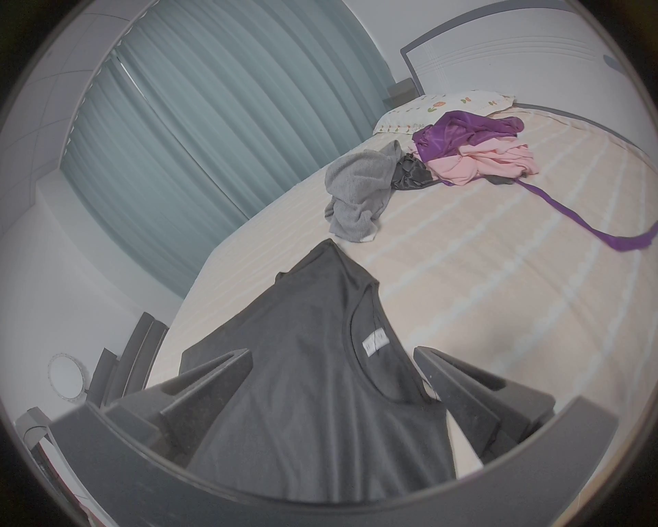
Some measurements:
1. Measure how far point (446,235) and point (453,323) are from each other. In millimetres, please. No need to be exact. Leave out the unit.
140
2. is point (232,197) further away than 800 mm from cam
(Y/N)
Y
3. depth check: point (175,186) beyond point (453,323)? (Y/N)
Y
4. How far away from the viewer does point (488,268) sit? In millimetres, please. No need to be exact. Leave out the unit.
174
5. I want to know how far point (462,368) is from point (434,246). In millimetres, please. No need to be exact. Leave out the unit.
218
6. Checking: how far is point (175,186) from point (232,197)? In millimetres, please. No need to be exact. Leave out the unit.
580
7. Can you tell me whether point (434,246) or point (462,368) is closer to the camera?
point (462,368)
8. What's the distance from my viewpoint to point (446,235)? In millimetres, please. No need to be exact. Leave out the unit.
242
